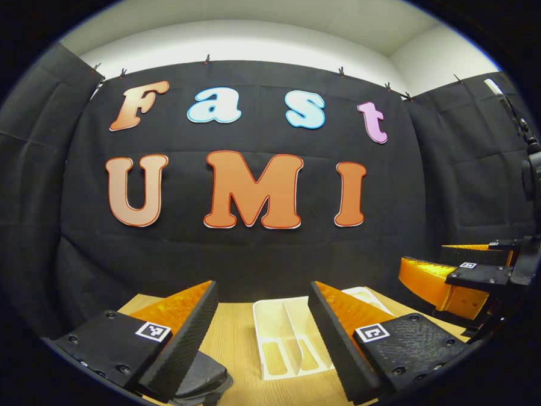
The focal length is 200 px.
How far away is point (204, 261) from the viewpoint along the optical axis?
28.03 inches

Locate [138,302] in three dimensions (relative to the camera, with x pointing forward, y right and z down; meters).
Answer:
(0.595, -0.583, 0.509)

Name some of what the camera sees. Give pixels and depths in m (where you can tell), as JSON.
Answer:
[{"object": "white bookshelf", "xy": [290, 337], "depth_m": 0.439}, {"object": "wooden table", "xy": [239, 349]}, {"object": "schoolbag", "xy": [206, 379]}]

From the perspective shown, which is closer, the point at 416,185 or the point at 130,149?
the point at 130,149

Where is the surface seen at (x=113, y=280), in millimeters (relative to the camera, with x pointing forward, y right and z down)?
(635, -766, 437)

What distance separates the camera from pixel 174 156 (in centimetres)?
69.1

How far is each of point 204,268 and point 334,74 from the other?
1.352m

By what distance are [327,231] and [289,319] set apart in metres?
0.459

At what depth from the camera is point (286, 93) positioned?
2.608 feet

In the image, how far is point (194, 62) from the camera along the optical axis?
724 millimetres

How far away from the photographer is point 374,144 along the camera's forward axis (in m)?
0.871

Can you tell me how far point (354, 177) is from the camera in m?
0.828

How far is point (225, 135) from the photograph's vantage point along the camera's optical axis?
736 millimetres

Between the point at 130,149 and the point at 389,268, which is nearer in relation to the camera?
the point at 130,149

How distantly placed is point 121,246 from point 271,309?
27.64 inches

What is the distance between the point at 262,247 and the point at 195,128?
2.061ft

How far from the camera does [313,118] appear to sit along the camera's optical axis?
0.814 m
